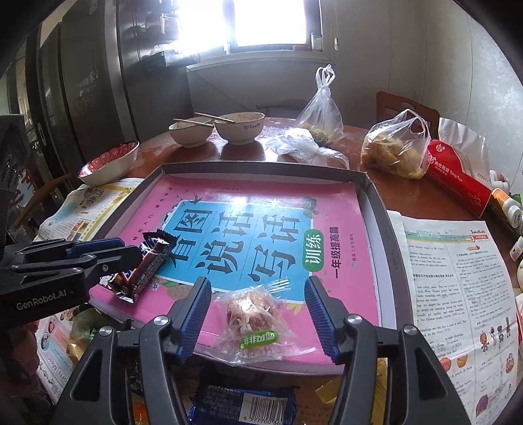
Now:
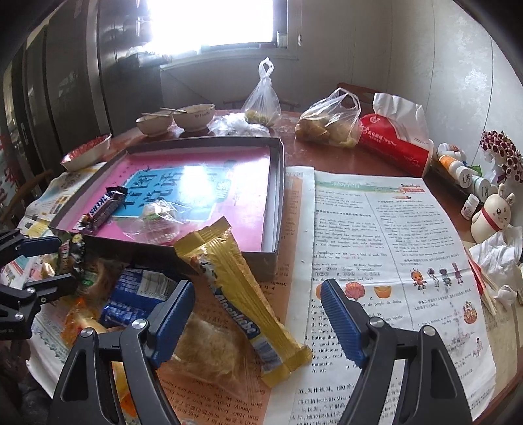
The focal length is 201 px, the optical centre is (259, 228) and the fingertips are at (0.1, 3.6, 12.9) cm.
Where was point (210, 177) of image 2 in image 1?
[290, 225]
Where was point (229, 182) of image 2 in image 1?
[320, 236]
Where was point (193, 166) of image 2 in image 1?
[261, 204]
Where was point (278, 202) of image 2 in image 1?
[389, 271]
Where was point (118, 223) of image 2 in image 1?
[169, 290]
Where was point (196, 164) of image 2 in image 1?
[264, 201]
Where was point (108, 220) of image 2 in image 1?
[152, 282]
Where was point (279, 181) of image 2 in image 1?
[379, 237]
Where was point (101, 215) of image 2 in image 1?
[142, 277]
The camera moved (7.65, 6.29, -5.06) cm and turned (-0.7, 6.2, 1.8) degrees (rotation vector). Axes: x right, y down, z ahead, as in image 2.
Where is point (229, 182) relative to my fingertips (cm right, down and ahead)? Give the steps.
Same point in image 1: (320, 236)
Lens distortion: small
Corrected for the turn = (320, 236) rotated by (0.7, -6.2, -1.8) degrees = (297, 232)
Shift in x = 297 - 229 = 68 px
Pixels from centre = 297 - 259 = 38 px
Depth = (focal length * move right - pixels from centre * move ahead) / shift = (201 * 7.65 - 38 * (-5.06)) / 68 = (1537.65 - (-192.28)) / 68 = 1729.93 / 68 = 25.4 cm
Right of the camera ~ -3.8 cm
Down from the camera ~ -6.0 cm
Offset = (right, down, depth) - fingertips = (-3.8, -6.0, 25.4) - (0.1, 3.6, 12.9) = (-3.9, -9.6, 12.5) cm
Is that point where the fingertips would close? no
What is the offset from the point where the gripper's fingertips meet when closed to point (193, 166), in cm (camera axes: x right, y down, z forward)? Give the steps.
Same point in image 1: (261, 204)
Lens distortion: too large to triangulate
Estimated depth ~ 28.3 cm
Right of the camera ~ -10.0 cm
Down from the camera ~ -9.4 cm
Offset = (right, down, depth) - fingertips = (-10.0, -9.4, 28.3) - (0.1, 3.6, 12.9) = (-10.1, -13.0, 15.4) cm
Is that point where the fingertips would close? no
